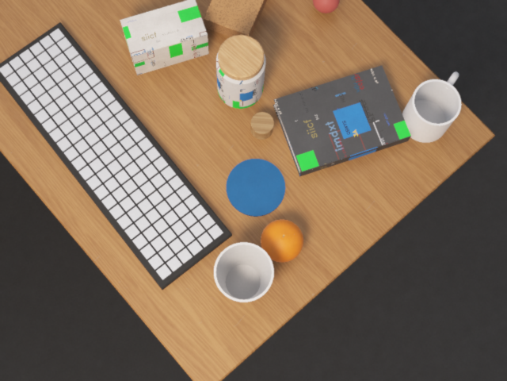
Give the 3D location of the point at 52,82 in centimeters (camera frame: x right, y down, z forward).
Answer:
(-30.8, -16.4, 125.3)

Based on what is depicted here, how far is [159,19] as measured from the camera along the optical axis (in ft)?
4.020

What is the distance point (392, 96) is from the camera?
1.255 metres

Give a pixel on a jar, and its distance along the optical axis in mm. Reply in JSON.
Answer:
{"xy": [240, 71], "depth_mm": 1151}

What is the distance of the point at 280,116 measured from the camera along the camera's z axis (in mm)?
1242

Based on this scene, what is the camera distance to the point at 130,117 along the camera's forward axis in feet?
4.087

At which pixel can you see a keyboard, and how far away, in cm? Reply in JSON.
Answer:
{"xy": [112, 155], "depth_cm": 122.9}

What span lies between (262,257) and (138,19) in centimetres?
40.5

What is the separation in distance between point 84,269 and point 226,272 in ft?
2.297

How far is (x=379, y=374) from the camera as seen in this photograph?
5.781 ft

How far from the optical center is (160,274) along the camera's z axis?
1182 millimetres

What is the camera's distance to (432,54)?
1958 mm

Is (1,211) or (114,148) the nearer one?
(114,148)

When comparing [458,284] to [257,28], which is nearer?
[257,28]

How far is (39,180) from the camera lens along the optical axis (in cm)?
123.1

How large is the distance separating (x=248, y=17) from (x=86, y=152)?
1.067 feet

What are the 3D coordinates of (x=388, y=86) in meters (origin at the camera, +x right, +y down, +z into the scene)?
(0.208, -0.160, 1.259)

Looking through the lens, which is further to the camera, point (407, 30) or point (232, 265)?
point (407, 30)

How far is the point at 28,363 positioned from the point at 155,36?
86.7 centimetres
